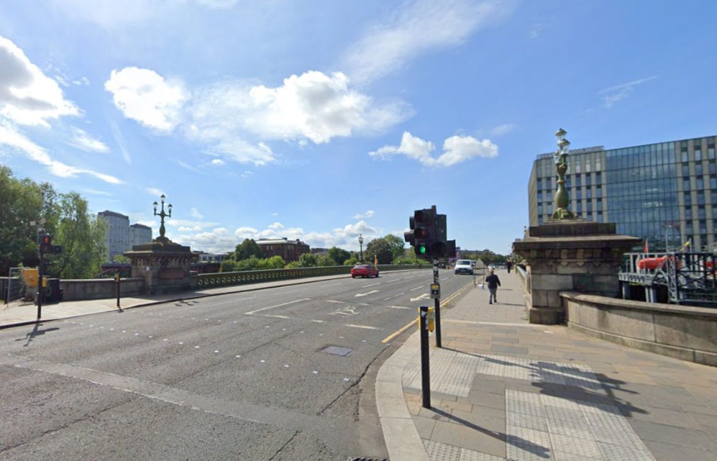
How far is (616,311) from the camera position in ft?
25.3

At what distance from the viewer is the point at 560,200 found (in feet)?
35.1

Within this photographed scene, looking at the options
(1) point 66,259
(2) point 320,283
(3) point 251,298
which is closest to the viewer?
(3) point 251,298

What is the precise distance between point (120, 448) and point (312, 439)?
209cm

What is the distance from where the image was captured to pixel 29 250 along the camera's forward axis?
29.0 metres

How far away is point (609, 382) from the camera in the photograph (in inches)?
214

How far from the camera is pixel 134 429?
416 centimetres

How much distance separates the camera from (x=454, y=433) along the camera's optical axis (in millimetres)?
3984

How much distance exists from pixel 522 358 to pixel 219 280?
21868 mm

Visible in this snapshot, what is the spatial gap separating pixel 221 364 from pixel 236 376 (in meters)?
0.86

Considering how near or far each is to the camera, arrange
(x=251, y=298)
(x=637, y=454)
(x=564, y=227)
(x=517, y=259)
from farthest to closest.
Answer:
1. (x=517, y=259)
2. (x=251, y=298)
3. (x=564, y=227)
4. (x=637, y=454)

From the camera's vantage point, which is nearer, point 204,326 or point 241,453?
point 241,453

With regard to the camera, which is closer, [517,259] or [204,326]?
[204,326]

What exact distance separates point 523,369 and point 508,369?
0.95 ft

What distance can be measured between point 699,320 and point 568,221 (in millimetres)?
4453

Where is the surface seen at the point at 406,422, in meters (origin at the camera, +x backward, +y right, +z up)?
(-4.25, 0.60, -2.39)

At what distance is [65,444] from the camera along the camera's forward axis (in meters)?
3.81

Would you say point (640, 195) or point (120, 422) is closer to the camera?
point (120, 422)

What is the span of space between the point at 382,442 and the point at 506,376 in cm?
292

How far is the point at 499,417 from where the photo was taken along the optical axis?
14.3 feet

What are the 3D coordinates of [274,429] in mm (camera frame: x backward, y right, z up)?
(-4203, -1031, -2453)

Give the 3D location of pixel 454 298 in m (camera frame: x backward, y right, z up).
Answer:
(-18.34, 5.15, -3.67)

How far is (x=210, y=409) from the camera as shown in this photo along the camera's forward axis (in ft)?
15.5
